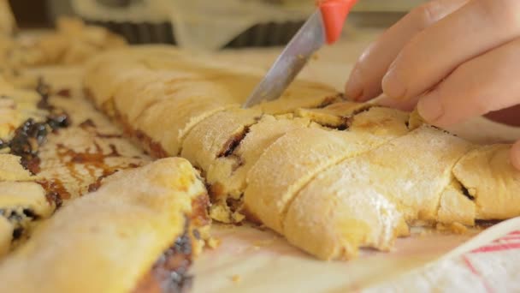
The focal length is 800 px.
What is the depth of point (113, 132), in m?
0.326
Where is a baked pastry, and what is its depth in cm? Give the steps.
Position in the image: (179, 95)
Opposite edges: (86, 90), (335, 100)
Size in pixels = sqrt((335 - 86)^2 + (100 - 90)^2) = 249 px
Real size: about 9.8 cm
Distance from the camera = focal length * real size / size in pixels = 800 * 9.8 / 249 = 31.5 cm
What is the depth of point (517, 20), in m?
0.249
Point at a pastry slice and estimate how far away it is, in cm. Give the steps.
Position in the image: (376, 196)
Opposite edges: (289, 239), (470, 146)
Size in pixels = sqrt((470 - 289)^2 + (239 - 146)^2) = 203 px
Real size: about 6.2 cm
Distance from the camera = focal length * real size / size in pixels = 800 * 6.2 / 203 = 24.4 cm
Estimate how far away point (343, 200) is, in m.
0.238
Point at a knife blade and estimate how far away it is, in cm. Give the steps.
Position in the image: (290, 61)
Opposite edges: (247, 107), (322, 19)
Size in pixels = sqrt((322 - 247)^2 + (107 - 19)^2) = 116 px
Real size: about 4.3 cm
Distance from the camera = focal length * real size / size in pixels = 800 * 4.3 / 116 = 29.7 cm
